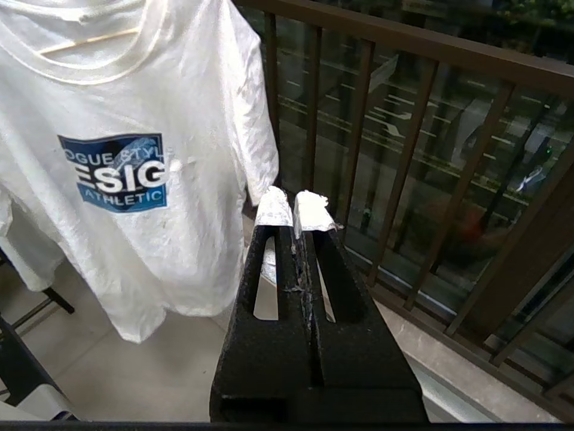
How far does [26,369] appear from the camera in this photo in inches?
21.16

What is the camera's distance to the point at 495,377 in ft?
3.397

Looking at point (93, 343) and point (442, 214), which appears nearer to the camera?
point (442, 214)

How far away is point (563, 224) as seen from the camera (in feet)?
2.382

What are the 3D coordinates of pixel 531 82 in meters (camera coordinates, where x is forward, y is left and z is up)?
(0.594, -0.360, 0.197)

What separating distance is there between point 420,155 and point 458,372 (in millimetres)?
595

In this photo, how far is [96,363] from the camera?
50.69 inches

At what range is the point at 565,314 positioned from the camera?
85.6cm

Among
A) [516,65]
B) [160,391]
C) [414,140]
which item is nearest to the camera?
[516,65]

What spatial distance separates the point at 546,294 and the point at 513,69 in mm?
517

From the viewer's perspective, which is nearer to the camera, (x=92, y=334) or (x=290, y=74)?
(x=290, y=74)

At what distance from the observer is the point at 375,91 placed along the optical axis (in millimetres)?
814

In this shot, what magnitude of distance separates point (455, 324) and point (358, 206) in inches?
16.05

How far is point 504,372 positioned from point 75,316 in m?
1.425

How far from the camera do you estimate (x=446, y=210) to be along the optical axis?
0.898 metres

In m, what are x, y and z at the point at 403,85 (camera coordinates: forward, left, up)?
(0.763, -0.223, 0.252)

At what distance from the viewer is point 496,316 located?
98.2 cm

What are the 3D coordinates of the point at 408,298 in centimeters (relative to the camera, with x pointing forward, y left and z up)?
(113.8, -34.6, -23.8)

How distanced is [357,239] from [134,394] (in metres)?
0.874

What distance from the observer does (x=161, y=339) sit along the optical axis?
53.55 inches

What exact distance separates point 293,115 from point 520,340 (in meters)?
0.788

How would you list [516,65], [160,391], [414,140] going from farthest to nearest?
[160,391]
[414,140]
[516,65]

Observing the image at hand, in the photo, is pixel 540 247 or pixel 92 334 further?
pixel 92 334
